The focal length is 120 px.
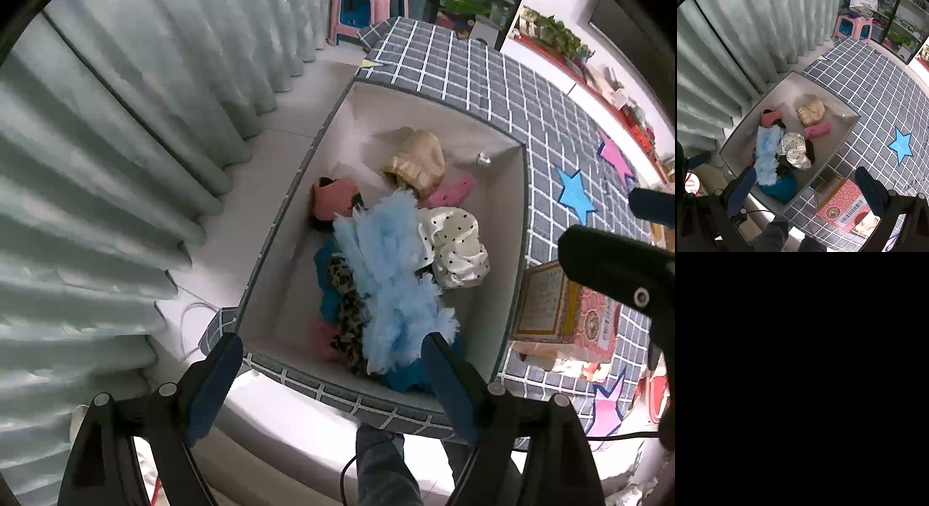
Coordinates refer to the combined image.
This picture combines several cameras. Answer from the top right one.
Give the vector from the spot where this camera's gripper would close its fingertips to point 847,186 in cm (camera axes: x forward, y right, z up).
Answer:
(2.9, 6.5, -4.7)

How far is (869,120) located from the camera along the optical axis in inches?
12.96

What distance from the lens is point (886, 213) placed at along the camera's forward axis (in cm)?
4.3

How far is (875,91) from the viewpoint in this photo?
1.160ft

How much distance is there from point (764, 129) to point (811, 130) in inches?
4.34

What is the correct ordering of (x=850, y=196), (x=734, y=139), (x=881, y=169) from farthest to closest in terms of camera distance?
(x=881, y=169), (x=734, y=139), (x=850, y=196)

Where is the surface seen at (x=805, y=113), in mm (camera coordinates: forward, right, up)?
(304, 6, 31)

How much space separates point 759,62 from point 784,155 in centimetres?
78.5

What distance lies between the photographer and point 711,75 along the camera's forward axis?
49.3cm

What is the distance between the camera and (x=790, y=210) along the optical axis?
0.882 feet

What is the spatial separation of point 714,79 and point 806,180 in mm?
729

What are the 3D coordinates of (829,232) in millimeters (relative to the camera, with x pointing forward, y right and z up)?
(238, 76, -306)

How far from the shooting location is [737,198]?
68mm

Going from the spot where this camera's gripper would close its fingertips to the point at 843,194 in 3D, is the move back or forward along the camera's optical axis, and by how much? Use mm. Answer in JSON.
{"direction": "forward", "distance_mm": 26}

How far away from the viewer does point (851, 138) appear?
12.59 inches

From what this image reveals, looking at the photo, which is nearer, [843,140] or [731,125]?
[843,140]

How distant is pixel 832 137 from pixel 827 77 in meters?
0.204

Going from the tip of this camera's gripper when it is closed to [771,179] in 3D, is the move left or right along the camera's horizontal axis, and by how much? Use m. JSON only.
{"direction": "left", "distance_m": 0.066}

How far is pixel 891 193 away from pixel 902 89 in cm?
50.0

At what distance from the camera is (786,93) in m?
0.335

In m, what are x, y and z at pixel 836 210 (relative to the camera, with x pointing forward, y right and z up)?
(0.145, 0.051, -0.129)

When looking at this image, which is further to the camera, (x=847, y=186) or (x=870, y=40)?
(x=870, y=40)

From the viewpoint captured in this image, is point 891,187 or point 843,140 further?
point 891,187

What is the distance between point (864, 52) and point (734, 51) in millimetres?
684

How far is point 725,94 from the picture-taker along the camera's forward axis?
0.729 meters

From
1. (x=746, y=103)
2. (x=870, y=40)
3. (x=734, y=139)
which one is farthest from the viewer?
(x=870, y=40)

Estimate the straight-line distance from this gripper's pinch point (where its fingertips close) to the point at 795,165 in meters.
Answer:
0.112
